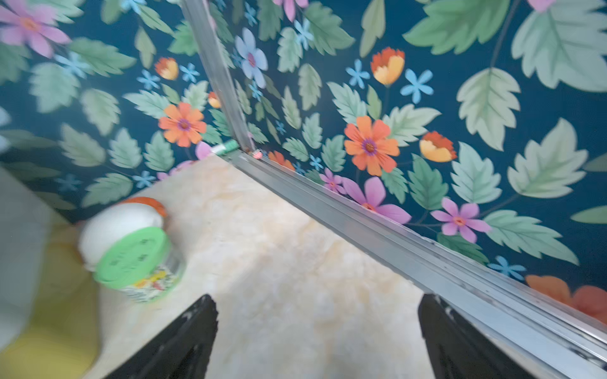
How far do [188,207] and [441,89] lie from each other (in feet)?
1.354

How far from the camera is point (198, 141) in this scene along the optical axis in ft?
1.628

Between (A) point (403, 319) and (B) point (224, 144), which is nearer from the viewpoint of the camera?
(A) point (403, 319)

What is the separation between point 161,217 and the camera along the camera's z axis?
0.993 feet

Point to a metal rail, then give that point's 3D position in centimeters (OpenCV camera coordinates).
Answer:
[394, 242], at (10.9, 7.3, 28.5)

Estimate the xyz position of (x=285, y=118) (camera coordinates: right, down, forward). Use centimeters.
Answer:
(-5.4, -12.2, 41.9)

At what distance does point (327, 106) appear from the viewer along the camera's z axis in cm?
33.3

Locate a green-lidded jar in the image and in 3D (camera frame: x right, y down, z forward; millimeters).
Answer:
[131, 259], at (-199, 76, 232)

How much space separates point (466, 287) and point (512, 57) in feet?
0.687

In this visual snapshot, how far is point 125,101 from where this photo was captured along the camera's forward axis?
0.385m

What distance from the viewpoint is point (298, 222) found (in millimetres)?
319

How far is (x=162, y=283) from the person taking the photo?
0.247 metres

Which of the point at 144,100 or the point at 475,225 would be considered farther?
the point at 144,100

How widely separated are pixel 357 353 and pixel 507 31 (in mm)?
282

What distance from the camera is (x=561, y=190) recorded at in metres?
0.192

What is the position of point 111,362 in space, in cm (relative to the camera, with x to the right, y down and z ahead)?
(-20.0, 16.4, 21.1)

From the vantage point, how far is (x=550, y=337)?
0.192 metres

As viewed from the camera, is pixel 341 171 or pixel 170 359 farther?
pixel 341 171

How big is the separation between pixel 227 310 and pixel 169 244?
0.334 ft
